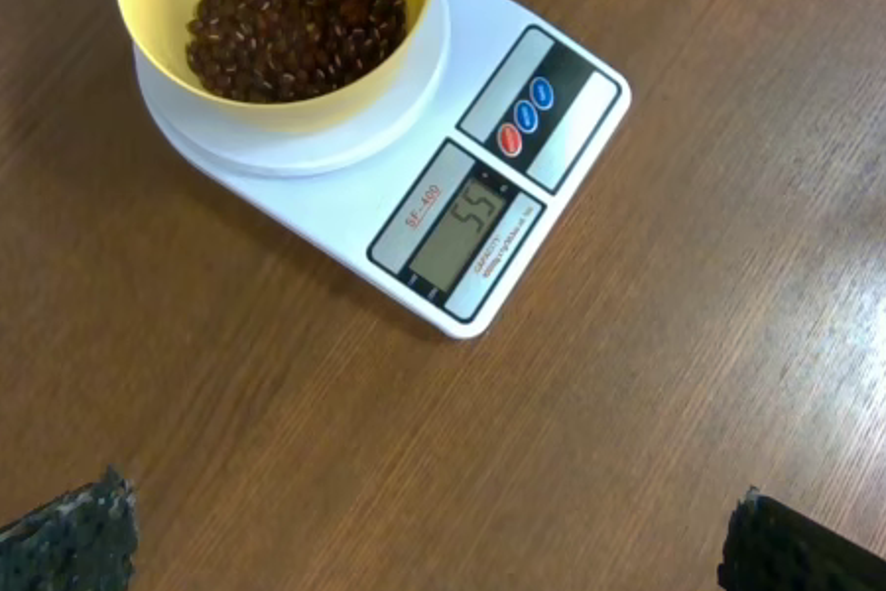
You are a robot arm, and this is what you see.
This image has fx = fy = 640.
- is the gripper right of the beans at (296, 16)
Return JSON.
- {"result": true}
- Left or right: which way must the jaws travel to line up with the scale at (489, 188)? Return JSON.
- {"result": "right"}
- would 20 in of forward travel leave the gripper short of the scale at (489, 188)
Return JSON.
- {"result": false}
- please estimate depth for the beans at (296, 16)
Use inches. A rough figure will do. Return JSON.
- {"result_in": 11}
